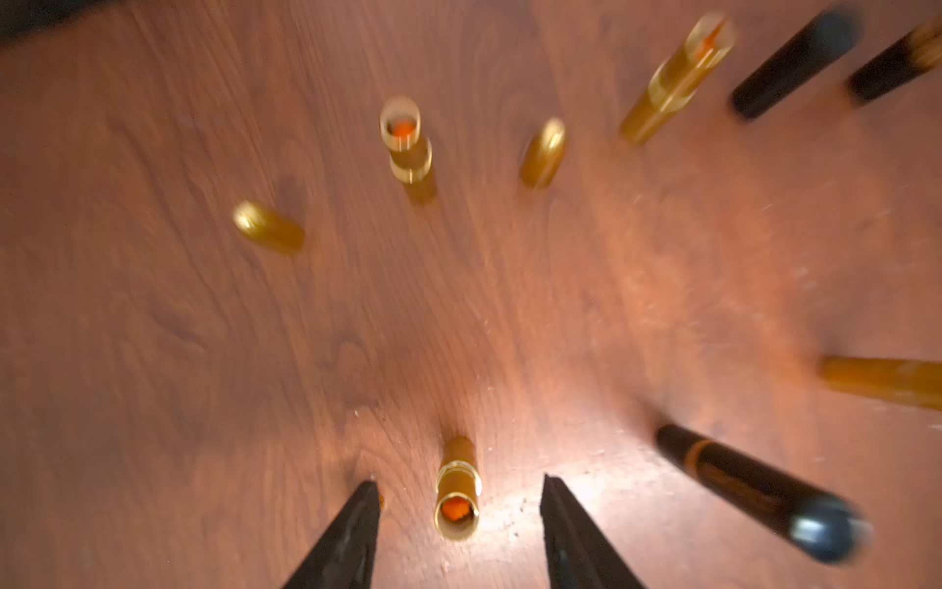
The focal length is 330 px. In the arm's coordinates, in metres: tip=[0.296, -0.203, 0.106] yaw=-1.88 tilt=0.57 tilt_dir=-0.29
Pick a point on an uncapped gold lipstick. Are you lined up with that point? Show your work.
Uncapped gold lipstick: pixel (457, 489)
Spot straight below the gripper: (466, 418)
Error right in the picture ≈ -0.003 m
Error up in the picture ≈ -0.014 m
Picture right, in the arm's axes = (cos(yaw), sin(yaw)) = (cos(-1.88), sin(-1.88)) = (-0.304, -0.953)
Picture up, in the arm's axes = (-sin(yaw), cos(yaw)) = (0.953, -0.304)
Move = error right * picture right + error up * picture up = -0.003 * (-0.304, -0.953) + (-0.014) * (0.953, -0.304) = (-0.012, 0.007) m
New position = tip + move = (0.296, -0.203) + (-0.012, 0.007) = (0.284, -0.196) m
Distance to move = sqrt((-0.012)^2 + 0.007^2) = 0.014 m
Lined up (within 0.02 m)? 0.014 < 0.02, so yes
